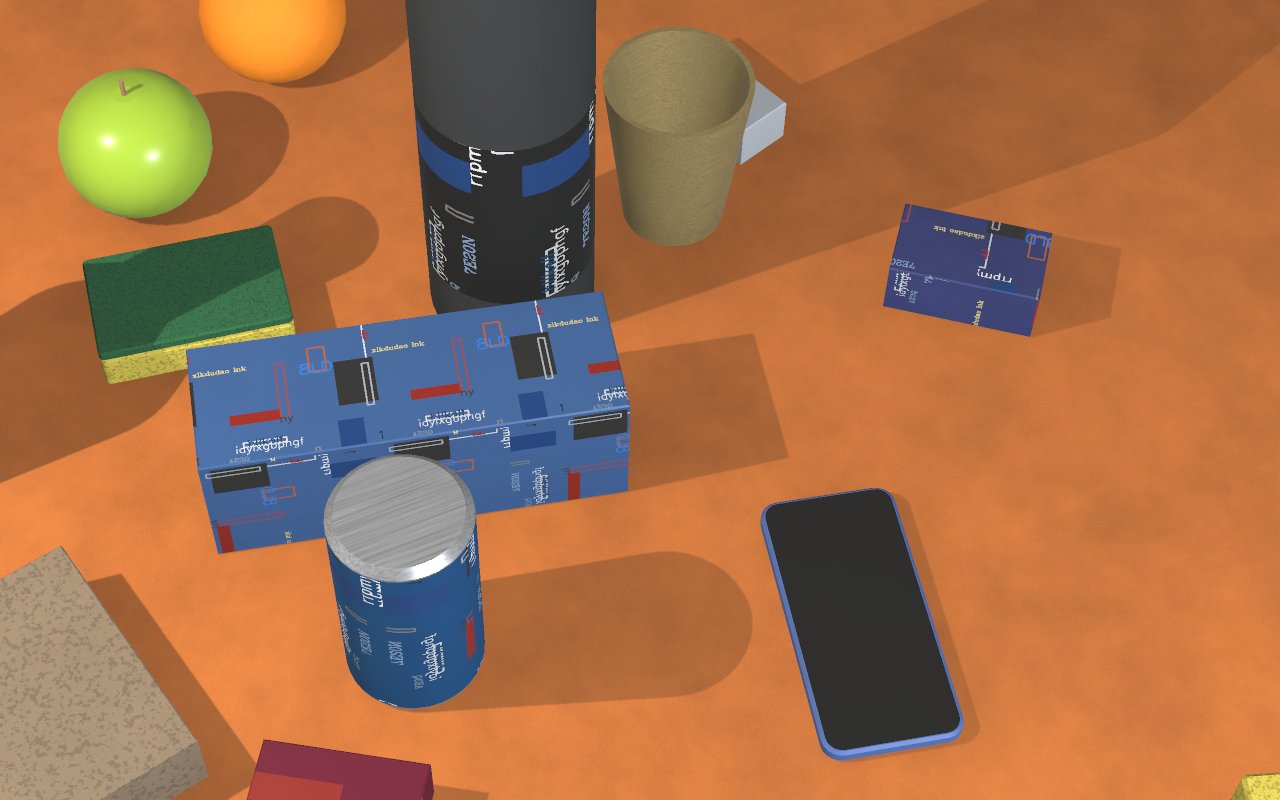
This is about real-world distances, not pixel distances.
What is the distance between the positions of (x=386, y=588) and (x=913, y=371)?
345 mm

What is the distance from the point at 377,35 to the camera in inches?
51.47

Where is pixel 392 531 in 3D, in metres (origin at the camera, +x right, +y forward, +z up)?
(-0.107, 0.960, -0.057)

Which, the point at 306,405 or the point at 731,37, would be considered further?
the point at 731,37

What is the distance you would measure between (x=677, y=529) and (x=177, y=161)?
0.331m

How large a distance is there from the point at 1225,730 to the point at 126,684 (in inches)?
20.11

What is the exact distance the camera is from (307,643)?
1066mm

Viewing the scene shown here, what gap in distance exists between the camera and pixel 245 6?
1.224 m

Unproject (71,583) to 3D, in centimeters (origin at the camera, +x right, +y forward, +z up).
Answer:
(-26.6, 104.1, -8.6)

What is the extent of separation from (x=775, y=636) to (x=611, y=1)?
1.449ft

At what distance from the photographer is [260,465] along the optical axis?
1.042m

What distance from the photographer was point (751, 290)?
3.937ft

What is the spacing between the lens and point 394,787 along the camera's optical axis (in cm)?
99.1

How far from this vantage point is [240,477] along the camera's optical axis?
1.046 meters

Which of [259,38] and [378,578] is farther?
[259,38]

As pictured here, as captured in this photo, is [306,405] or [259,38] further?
[259,38]

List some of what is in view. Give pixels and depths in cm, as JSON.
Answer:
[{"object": "cup", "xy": [676, 98], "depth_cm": 120.8}, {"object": "sponge", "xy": [185, 300], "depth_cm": 115.3}]

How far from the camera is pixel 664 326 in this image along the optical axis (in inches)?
46.63
